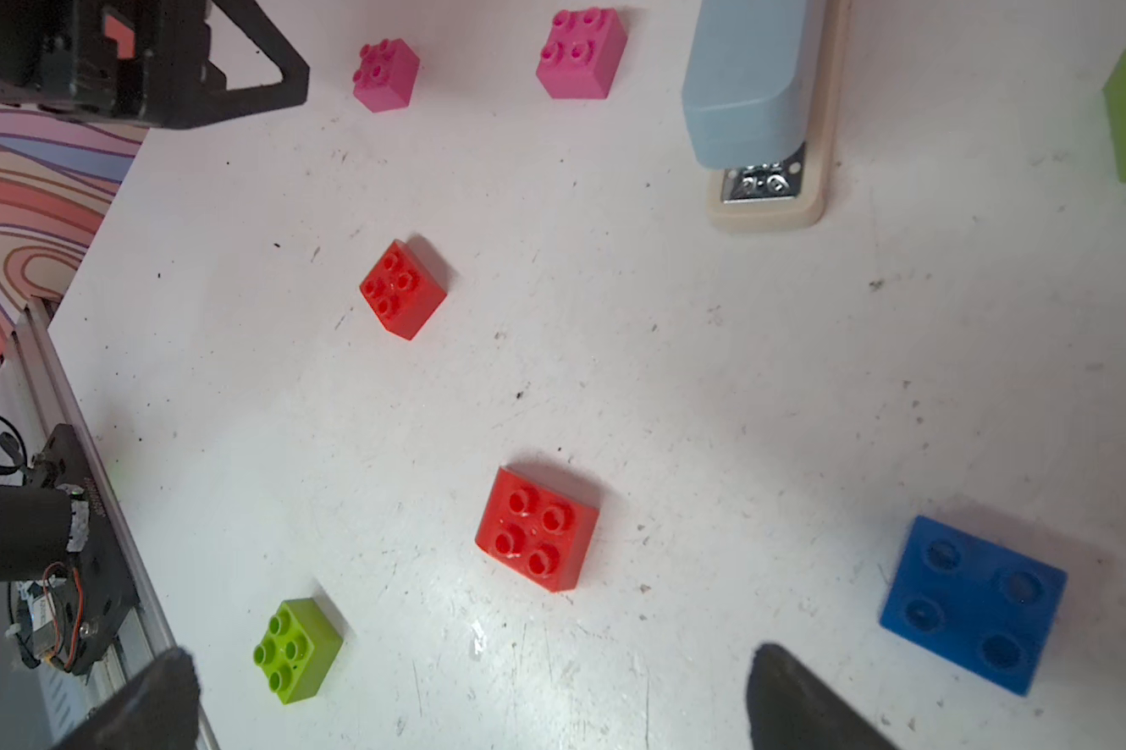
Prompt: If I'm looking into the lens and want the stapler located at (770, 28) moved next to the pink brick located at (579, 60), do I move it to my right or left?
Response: right

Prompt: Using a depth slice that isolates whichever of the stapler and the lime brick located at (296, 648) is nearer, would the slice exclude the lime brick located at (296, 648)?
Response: yes

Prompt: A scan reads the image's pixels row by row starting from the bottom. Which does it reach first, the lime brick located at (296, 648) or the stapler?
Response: the lime brick

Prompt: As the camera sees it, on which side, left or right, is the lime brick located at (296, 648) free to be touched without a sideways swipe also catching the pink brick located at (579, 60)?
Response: left

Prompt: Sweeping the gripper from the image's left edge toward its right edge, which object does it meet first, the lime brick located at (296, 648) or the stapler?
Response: the lime brick

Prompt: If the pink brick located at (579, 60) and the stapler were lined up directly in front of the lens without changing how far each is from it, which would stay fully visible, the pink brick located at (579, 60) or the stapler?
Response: the stapler

